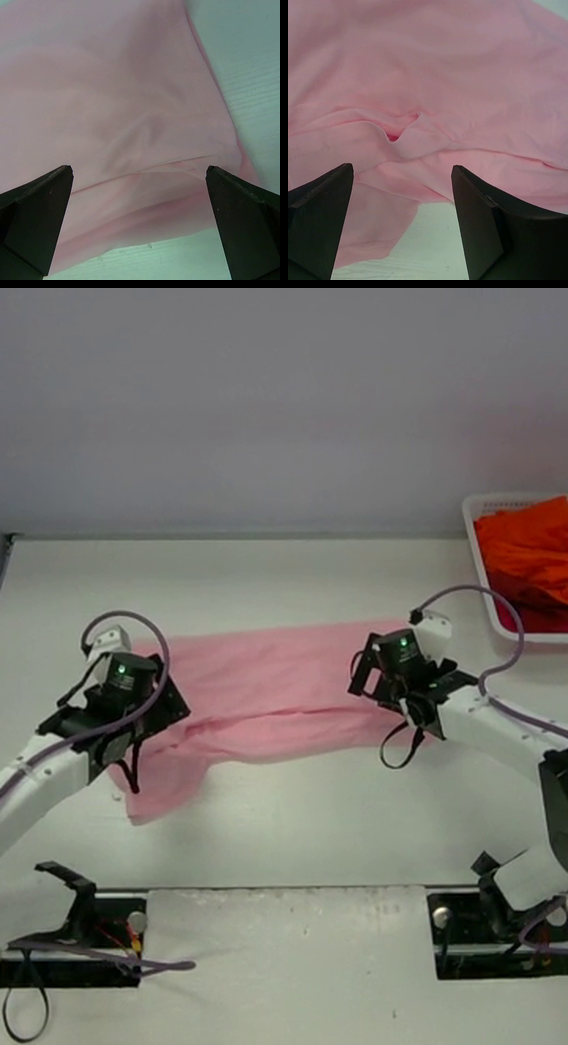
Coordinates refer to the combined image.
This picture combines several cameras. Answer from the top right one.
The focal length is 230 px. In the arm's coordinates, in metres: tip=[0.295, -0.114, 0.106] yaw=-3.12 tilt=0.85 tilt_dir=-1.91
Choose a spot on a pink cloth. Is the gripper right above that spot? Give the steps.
Pink cloth: pixel (413, 87)
Where the gripper would land: (376, 153)
Offset right in the picture ≈ 0.040 m
Offset up in the picture ≈ 0.065 m
Picture right, in the arm's axes = (cos(yaw), sin(yaw)) = (cos(-3.12), sin(-3.12)) = (-1.000, -0.022)
Picture up, in the arm's axes = (-sin(yaw), cos(yaw)) = (0.022, -1.000)
Move = offset right * picture right + offset up * picture up = 0.040 * (-1.000, -0.022) + 0.065 * (0.022, -1.000) = (-0.039, -0.066) m
Target = tip + move = (0.295, -0.114) + (-0.039, -0.066) = (0.256, -0.180) m
Length of the move = sqrt((-0.039)^2 + (-0.066)^2) = 0.077 m
Lined up (within 0.02 m)? 0.077 >= 0.02, so no
